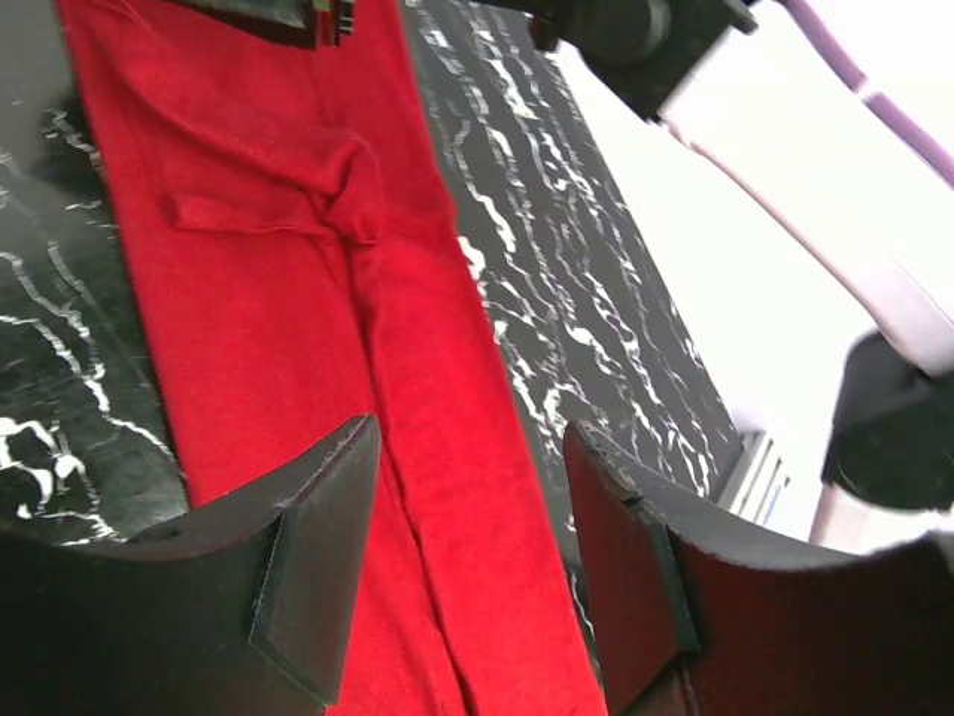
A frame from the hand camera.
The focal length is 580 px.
Query: Say whether the arm needs to shift left or right to align with the red cloth at x=306, y=291. Answer in a sentence.
Result: The side of the gripper that the red cloth at x=306, y=291 is on is the left.
